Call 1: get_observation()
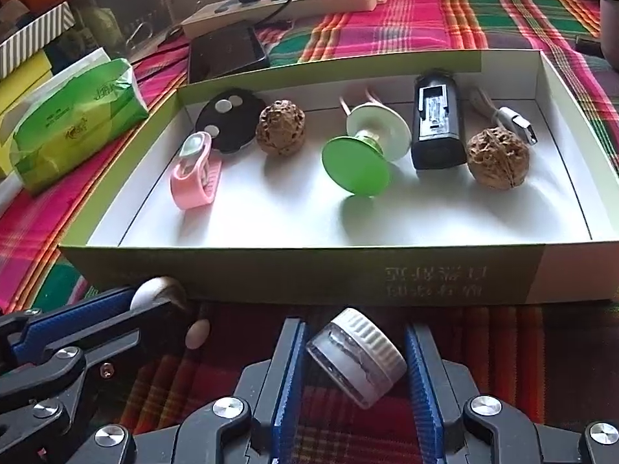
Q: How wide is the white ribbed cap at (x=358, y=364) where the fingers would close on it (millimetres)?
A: 26 mm
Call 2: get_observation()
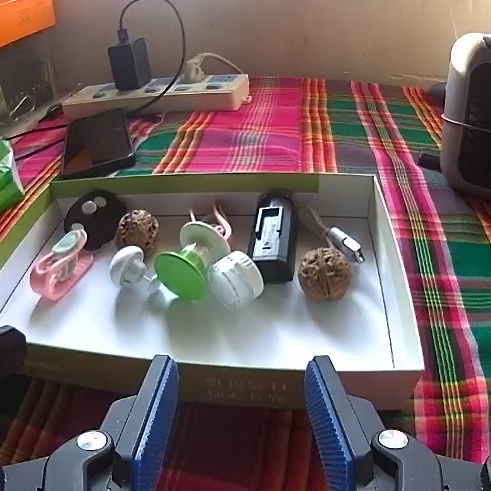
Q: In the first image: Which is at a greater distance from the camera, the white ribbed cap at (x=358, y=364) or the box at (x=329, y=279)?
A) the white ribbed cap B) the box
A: B
